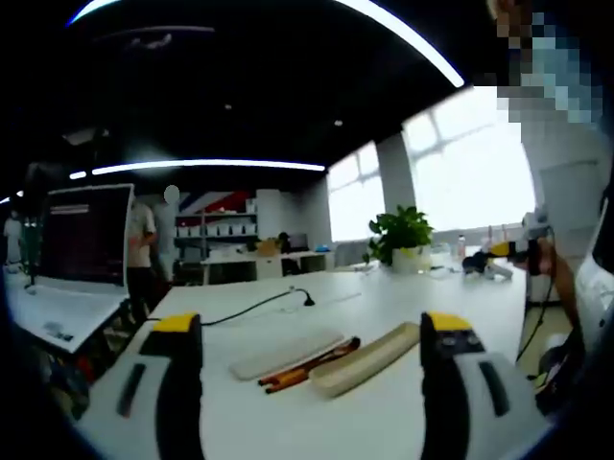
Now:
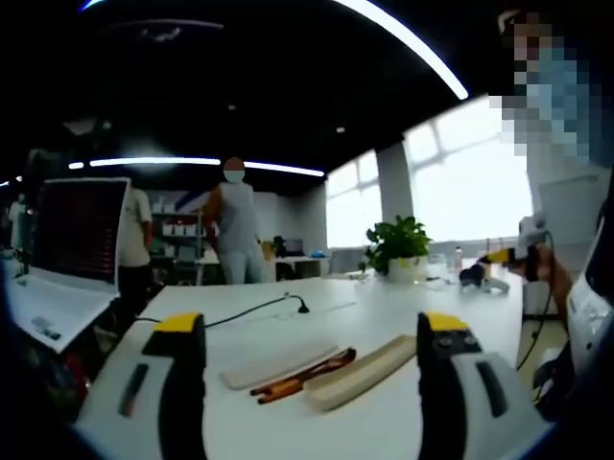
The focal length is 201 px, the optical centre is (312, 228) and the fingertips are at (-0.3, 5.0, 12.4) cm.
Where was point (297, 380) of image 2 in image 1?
[303, 370]
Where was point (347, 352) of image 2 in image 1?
[352, 341]
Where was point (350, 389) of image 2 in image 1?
[355, 376]
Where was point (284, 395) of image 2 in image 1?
[291, 384]
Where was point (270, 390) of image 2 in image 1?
[277, 380]
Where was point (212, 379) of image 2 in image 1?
[220, 372]
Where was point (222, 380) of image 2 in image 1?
[230, 372]
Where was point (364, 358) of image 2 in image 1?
[368, 346]
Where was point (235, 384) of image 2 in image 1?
[244, 375]
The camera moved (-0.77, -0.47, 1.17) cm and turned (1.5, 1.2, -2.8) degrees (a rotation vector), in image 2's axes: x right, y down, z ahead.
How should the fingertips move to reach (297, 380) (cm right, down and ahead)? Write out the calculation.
Same point in image 1: (303, 370)
Lens distortion: too large to triangulate
Depth by eye ≈ 24.3 cm
Right of the camera ≈ -2.3 cm
Down from the camera ≈ 23.5 cm
Offset = (right, down, depth) − fingertips = (-2.3, 23.5, 24.3) − (-0.3, 5.0, 12.4) = (-2.0, 18.5, 11.9) cm
Between the fingers? no
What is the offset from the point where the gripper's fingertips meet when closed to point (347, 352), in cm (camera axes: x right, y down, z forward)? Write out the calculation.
Same point in image 1: (352, 341)
Lens distortion: too large to triangulate
Depth by eye ≈ 31.3 cm
Right of the camera ≈ 6.4 cm
Down from the camera ≈ 22.7 cm
Offset = (right, down, depth) − fingertips = (6.4, 22.7, 31.3) − (-0.3, 5.0, 12.4) = (6.7, 17.7, 18.9) cm
Between the fingers? no
